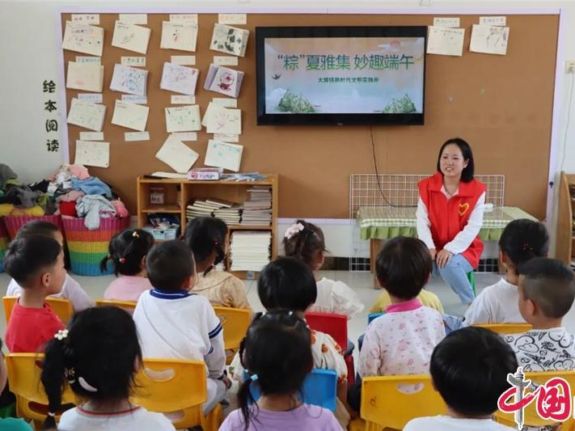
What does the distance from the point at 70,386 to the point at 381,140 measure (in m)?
3.61

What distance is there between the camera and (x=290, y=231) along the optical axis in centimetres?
235

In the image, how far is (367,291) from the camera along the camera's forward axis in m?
4.11

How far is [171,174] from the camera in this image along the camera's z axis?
4.59 m

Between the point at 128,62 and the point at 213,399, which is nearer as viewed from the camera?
the point at 213,399

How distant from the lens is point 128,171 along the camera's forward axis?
474 centimetres

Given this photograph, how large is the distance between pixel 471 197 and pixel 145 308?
2261mm

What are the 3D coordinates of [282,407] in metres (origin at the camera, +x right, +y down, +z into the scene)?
(-0.01, 0.42, 1.26)

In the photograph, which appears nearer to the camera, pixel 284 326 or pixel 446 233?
pixel 284 326

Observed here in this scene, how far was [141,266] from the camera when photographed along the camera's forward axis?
2428mm

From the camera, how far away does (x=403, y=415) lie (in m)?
1.51

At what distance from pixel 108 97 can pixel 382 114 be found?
218cm

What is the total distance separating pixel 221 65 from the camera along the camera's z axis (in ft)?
14.8

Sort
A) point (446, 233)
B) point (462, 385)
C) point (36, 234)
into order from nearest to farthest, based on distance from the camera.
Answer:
point (462, 385), point (36, 234), point (446, 233)

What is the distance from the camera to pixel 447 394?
120cm

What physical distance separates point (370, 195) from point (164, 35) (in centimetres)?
204

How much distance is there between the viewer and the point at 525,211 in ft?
14.8

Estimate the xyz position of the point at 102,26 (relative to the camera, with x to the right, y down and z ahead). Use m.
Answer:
(-1.45, -1.48, 4.55)

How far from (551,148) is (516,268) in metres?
2.48

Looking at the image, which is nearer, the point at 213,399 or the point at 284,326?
the point at 284,326

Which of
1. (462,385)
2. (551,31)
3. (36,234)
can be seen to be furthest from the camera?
(551,31)

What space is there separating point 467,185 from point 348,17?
5.72ft

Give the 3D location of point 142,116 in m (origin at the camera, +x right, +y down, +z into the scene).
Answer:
(-1.16, -0.79, 4.65)
